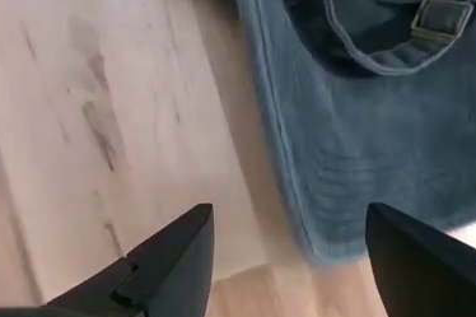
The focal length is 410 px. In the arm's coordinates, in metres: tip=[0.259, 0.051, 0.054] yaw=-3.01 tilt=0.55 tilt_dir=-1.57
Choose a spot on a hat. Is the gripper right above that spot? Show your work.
Hat: at (396, 8)
Spot straight below the gripper: (291, 219)
Gap right in the image ~ 0.057 m
Gap up in the image ~ 0.097 m
Image right, in the arm's axes = (cos(yaw), sin(yaw)) = (cos(-3.01), sin(-3.01)) = (-0.991, -0.131)
Image up, in the arm's axes = (-sin(yaw), cos(yaw)) = (0.131, -0.991)
Move = gap right * image right + gap up * image up = 0.057 * (-0.991, -0.131) + 0.097 * (0.131, -0.991) = (-0.044, -0.104) m
Goal = tip + move = (0.259, 0.051) + (-0.044, -0.104) = (0.215, -0.053) m
Length of the move = sqrt((-0.044)**2 + (-0.104)**2) = 0.113 m
Lined up (within 0.02 m)? 0.113 >= 0.02, so no
